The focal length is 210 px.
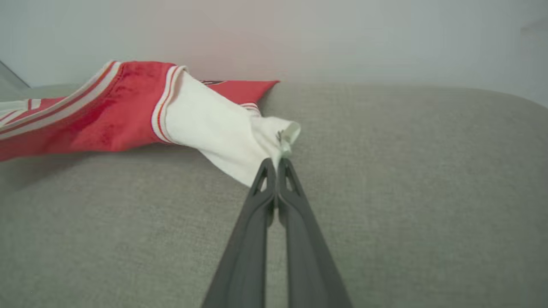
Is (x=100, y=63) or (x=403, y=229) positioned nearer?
(x=403, y=229)

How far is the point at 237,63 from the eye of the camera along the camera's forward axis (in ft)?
1.603

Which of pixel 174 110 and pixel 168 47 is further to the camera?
pixel 168 47

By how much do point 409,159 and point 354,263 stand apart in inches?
4.79

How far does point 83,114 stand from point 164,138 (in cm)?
10.7

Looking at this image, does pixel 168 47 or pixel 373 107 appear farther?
pixel 168 47

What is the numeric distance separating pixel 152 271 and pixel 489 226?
0.276 m

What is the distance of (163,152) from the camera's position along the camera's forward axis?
0.777 ft

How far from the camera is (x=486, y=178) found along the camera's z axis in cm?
19.1

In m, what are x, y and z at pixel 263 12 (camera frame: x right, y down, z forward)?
(-0.019, -0.270, 0.397)

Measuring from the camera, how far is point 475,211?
172 millimetres

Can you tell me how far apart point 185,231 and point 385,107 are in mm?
267

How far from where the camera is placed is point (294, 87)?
0.306 m

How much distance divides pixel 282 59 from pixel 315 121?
0.274 m

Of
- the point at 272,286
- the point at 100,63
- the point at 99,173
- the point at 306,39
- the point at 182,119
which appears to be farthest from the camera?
the point at 100,63

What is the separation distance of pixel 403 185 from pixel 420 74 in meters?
0.378

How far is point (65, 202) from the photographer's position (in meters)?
0.207

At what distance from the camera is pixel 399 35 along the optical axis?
393mm

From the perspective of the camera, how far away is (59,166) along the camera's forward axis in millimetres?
240

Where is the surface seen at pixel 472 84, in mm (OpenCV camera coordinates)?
(439, -150, 441)

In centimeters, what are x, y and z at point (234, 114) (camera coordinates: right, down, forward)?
(-3.1, -3.1, 16.9)

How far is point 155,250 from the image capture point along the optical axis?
17.0 centimetres

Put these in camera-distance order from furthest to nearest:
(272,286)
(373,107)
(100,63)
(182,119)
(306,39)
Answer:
(100,63) > (306,39) > (373,107) > (182,119) > (272,286)
